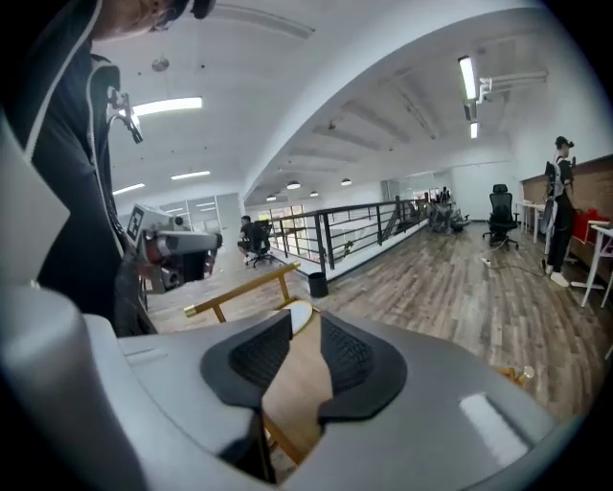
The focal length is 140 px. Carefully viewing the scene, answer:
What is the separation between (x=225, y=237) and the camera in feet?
16.892

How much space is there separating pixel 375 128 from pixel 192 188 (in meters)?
6.703

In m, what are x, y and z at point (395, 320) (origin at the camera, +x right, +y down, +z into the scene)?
(0.752, 0.700, 1.023)

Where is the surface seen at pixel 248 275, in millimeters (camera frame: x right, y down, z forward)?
(-1155, 728, 2686)

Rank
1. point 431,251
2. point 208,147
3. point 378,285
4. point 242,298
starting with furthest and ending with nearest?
point 208,147
point 431,251
point 242,298
point 378,285

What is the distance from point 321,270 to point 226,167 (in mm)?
5284

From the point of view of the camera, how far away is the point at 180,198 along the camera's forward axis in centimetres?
417.0

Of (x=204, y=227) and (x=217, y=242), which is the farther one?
(x=204, y=227)

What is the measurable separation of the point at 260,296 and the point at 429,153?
7.104m

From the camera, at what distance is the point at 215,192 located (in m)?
4.761

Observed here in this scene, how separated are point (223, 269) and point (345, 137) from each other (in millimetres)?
5517

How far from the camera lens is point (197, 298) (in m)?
1.962

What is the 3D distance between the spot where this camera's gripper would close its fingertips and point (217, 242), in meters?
0.156

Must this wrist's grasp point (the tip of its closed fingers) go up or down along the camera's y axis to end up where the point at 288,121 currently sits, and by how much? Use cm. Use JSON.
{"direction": "up", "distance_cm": 181.9}

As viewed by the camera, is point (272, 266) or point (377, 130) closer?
point (272, 266)

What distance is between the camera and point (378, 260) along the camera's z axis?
7.772ft

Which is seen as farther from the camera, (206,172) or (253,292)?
(206,172)

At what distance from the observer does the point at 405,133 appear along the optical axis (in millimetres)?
3886

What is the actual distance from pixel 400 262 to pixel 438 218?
241.9 cm

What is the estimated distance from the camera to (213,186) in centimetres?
467.3

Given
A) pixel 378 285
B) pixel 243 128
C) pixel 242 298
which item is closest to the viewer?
pixel 378 285

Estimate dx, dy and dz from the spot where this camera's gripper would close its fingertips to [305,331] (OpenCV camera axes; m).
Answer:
(0.002, 0.183, 0.225)

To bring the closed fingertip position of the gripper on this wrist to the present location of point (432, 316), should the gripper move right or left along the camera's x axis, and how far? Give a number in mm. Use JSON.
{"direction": "right", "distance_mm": 1076}

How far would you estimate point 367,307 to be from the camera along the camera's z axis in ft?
4.233

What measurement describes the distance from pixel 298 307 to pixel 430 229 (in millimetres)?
5030

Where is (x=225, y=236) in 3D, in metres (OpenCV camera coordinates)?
(-3.149, -0.095, 5.145)

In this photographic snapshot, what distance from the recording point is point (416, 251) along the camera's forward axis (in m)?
2.355
